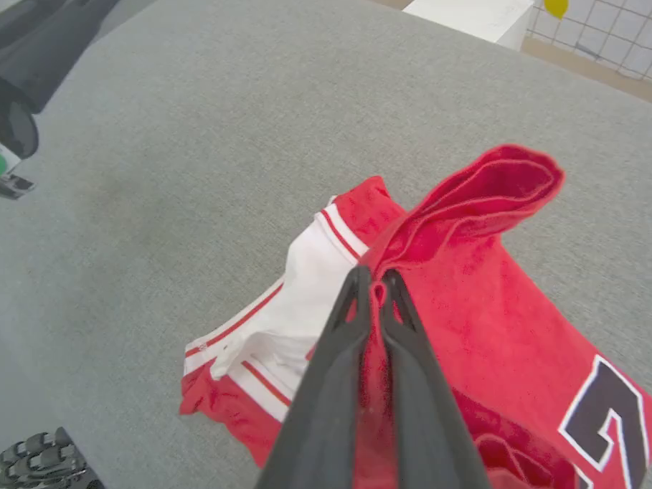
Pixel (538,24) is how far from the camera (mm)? 708 millimetres
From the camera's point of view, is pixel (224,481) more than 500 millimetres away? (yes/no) No
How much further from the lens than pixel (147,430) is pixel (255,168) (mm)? 68 millimetres
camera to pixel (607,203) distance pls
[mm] 230 millimetres
